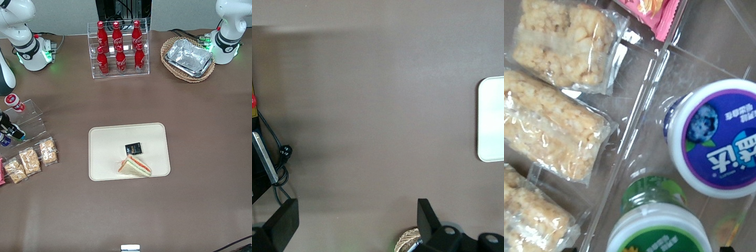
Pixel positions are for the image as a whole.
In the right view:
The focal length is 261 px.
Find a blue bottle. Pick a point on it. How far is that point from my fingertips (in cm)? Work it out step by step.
Where the fingertips would meet: at (651, 251), depth ~ 15.5 cm
Blue bottle: at (728, 137), depth ~ 11.3 cm
Ahead = object depth - fingertip depth = 11.3 - 15.5 = -4.2 cm
Right of the fingertips ~ 3.6 cm
Down from the fingertips ~ -6.4 cm
Total distance = sqrt(ahead**2 + right**2 + down**2) = sqrt((-4.2)**2 + 3.6**2 + (-6.4)**2) = 8.5 cm
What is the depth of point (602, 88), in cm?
22.5
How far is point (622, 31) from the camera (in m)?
0.210
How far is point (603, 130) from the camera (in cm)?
22.2
